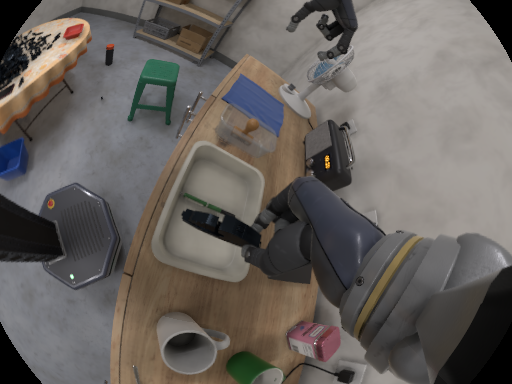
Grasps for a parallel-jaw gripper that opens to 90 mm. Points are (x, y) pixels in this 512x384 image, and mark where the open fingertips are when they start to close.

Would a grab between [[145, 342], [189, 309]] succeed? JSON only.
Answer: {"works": false, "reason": "slips"}

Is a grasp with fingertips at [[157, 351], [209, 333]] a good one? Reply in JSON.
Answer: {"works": true}

